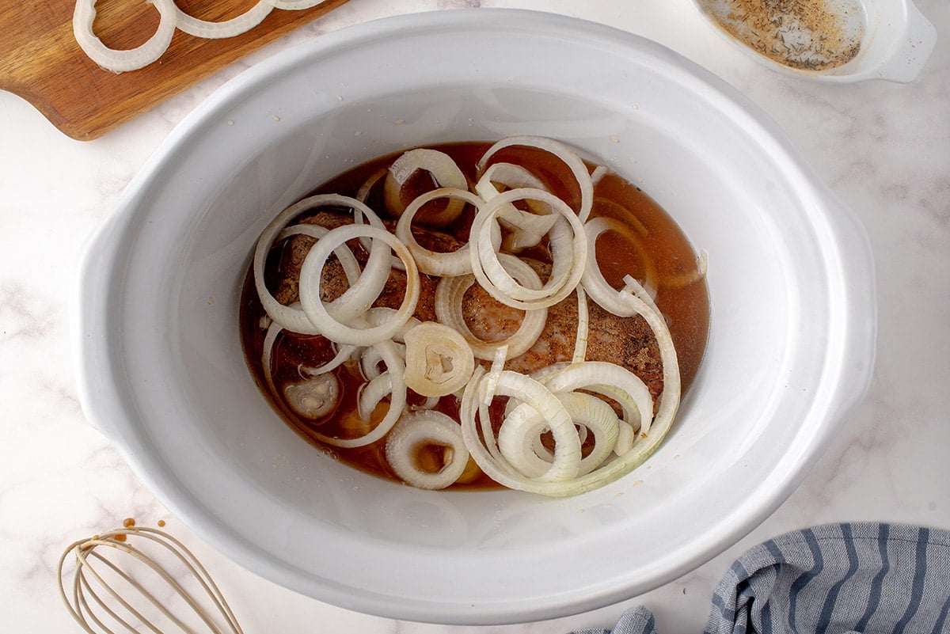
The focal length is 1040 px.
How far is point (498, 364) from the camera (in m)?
0.50
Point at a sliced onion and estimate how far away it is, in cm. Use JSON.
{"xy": [343, 300], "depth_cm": 49.2}
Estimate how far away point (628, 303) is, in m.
0.51
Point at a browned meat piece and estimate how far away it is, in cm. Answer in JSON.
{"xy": [494, 314], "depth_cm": 51.0}
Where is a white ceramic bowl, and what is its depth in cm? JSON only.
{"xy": [470, 533], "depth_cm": 47.0}
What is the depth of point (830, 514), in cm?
55.1
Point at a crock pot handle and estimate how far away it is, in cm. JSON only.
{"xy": [96, 328], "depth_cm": 41.2}
